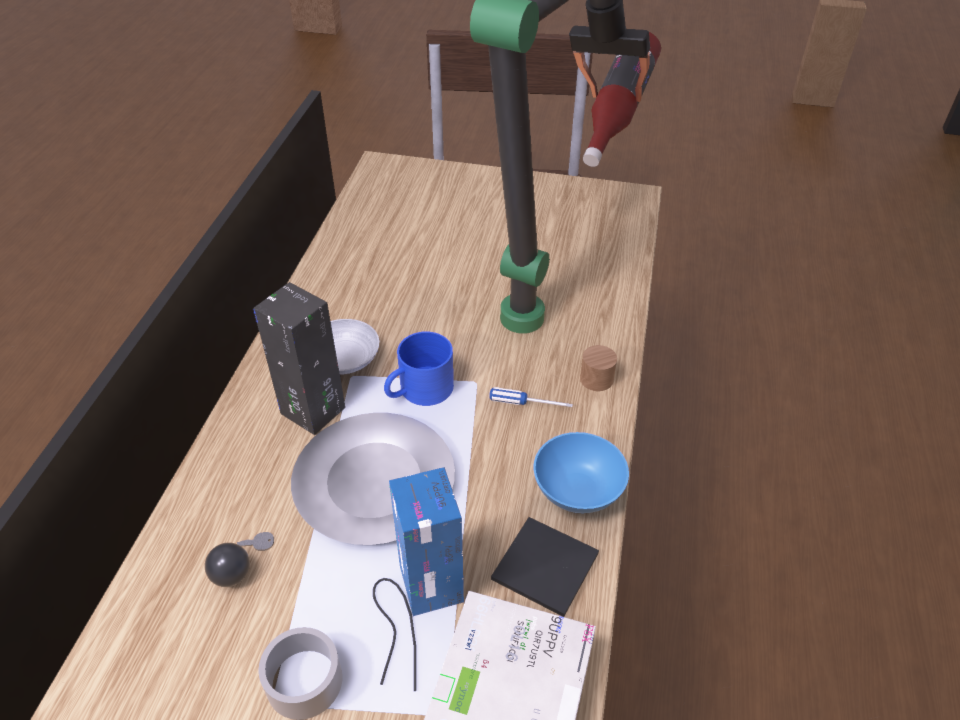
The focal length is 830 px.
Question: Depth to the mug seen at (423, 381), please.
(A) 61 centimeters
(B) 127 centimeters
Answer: B

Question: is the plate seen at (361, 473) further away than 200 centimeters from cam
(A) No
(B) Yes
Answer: A

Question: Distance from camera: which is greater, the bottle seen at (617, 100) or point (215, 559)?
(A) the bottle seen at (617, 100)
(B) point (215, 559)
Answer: A

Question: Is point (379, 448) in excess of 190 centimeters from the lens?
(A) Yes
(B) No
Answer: B

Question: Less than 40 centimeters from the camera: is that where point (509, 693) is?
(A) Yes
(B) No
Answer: B

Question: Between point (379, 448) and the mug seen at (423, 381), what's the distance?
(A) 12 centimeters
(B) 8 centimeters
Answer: A

